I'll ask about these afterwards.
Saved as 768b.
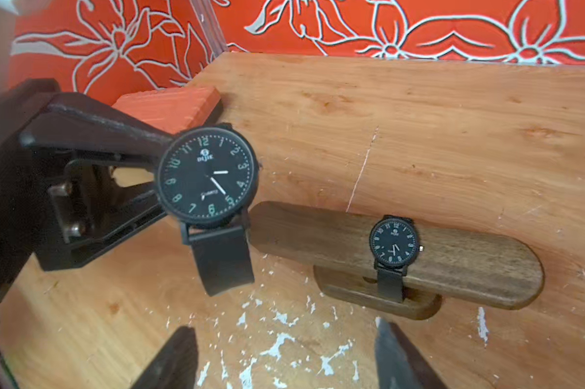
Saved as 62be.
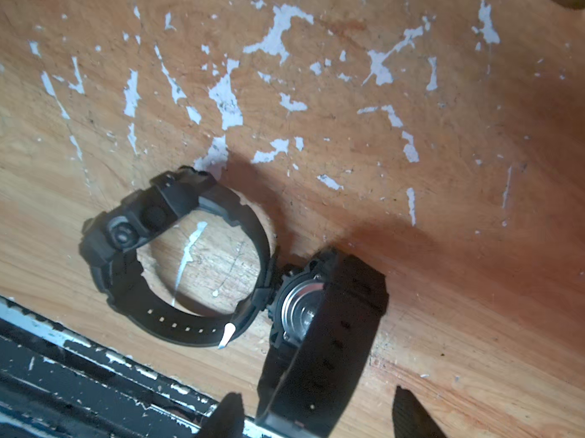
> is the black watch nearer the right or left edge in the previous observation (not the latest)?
right
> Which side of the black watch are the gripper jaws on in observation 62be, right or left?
right
